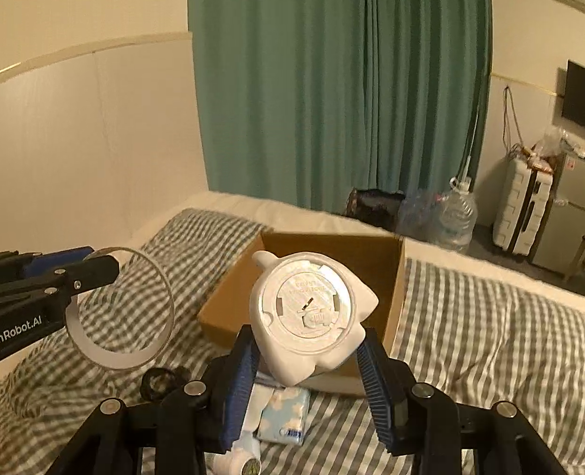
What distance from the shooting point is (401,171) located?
2374 millimetres

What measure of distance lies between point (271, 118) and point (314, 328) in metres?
1.39

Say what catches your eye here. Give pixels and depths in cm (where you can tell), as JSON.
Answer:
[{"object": "box", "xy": [219, 315], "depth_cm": 37.2}, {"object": "black ring", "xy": [161, 381]}, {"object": "white animal-shaped lamp", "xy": [309, 315], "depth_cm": 10.2}, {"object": "tape roll", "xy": [119, 352]}, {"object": "tissue pack", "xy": [283, 417], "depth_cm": 30.1}]

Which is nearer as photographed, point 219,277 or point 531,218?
point 219,277

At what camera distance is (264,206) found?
3.001 ft

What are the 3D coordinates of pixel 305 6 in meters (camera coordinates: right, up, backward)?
(0.048, 1.292, -1.246)

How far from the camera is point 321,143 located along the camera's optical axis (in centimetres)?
178.0

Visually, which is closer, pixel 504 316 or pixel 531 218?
pixel 504 316

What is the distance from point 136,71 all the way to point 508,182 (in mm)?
2080

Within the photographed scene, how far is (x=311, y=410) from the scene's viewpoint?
323 mm

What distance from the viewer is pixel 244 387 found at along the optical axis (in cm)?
8.5

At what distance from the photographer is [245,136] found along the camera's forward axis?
1232mm

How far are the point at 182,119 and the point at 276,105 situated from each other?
63.5 centimetres

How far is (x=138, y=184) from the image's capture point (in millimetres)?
766

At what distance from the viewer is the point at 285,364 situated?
0.313 ft

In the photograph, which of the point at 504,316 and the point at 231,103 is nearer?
the point at 504,316

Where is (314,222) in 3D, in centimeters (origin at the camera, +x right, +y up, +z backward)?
(6.1, 4.3, -81.6)

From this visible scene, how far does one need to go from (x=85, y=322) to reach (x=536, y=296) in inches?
33.37
